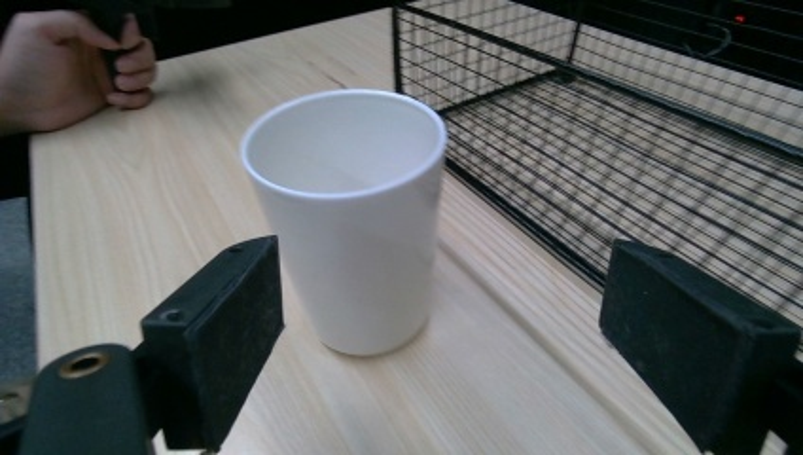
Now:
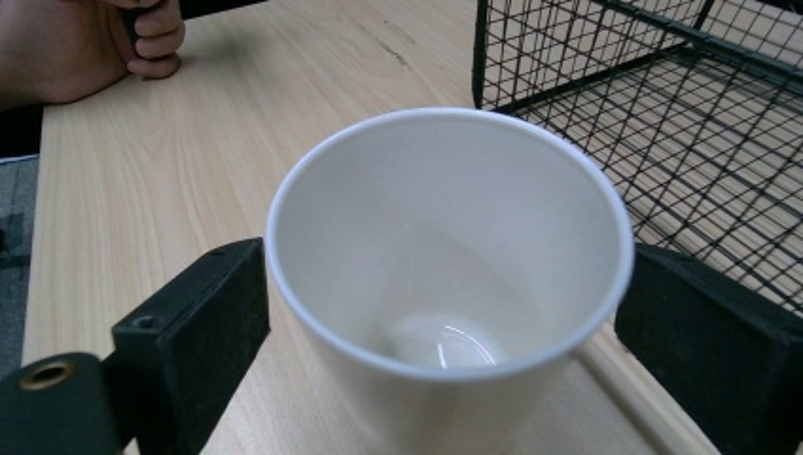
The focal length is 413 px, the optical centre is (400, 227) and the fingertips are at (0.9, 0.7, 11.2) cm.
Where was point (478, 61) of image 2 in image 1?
[398, 80]
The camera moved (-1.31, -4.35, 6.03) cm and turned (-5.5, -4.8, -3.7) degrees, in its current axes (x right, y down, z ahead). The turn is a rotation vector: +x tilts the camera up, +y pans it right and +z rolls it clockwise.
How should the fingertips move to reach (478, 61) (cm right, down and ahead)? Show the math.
Same point in image 1: (398, 80)
Lens distortion: small
Corrected for the turn = (398, 80) rotated by (5.5, 4.8, 3.7) degrees = (445, 34)
Disparity in x = 445 - 478 = -33 px
Pixels from centre = 445 - 400 = 45 px
Depth = (focal length * move right - pixels from centre * move ahead) / disparity = (413 * (-1.31) - 45 * 6.03) / (-33) = (-541.03 - 271.35) / (-33) = -812.38 / (-33) = 24.6 cm
Right of the camera = (x - centre x) * depth / focal length = (478 - 400) * 24.6 / 413 = 4.6 cm
Down from the camera = (y - centre y) * depth / focal length = (61 - 227) * 24.6 / 413 = -9.9 cm
Offset = (right, down, depth) - fingertips = (4.6, -9.9, 24.6) - (0.9, 0.7, 11.2) = (3.7, -10.6, 13.4) cm
Between the fingers? no
